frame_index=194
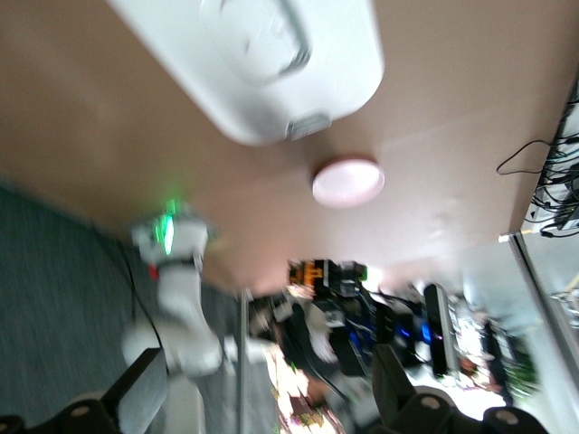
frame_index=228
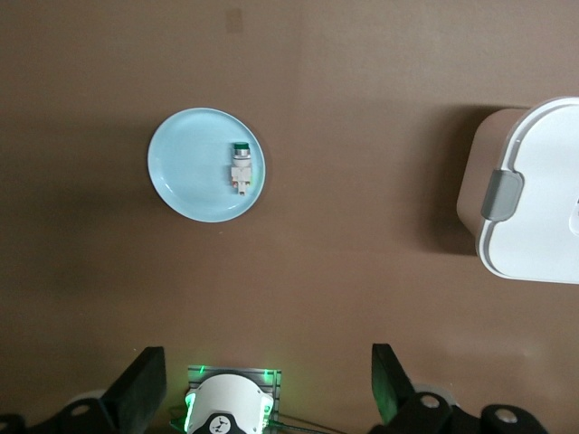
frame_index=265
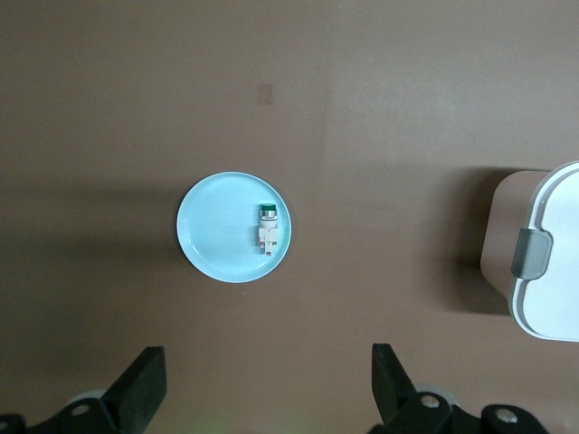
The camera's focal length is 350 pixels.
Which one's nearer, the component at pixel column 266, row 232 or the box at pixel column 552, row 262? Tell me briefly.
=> Closer: the box
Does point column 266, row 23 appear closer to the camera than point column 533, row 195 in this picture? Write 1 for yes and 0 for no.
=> 0
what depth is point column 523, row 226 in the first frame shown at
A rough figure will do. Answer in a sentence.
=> The camera is 1261 mm from point column 523, row 226 in the first frame shown.
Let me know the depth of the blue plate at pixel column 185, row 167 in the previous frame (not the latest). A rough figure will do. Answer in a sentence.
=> That's 570 mm.
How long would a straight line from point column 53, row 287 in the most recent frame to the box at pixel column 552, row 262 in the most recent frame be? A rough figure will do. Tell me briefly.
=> Approximately 768 mm.
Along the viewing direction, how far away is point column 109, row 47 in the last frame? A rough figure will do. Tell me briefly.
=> Looks like 524 mm.
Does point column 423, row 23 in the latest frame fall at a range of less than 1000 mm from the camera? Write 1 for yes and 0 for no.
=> 1
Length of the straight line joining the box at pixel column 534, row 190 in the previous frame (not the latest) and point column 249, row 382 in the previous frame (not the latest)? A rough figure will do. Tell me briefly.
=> approx 628 mm
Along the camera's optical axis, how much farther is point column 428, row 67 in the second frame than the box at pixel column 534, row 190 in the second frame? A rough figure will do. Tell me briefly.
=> Something like 88 mm.
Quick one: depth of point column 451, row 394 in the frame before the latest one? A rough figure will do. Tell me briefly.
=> Around 764 mm.
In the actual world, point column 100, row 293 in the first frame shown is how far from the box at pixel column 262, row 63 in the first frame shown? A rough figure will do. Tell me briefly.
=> Straight line: 879 mm.
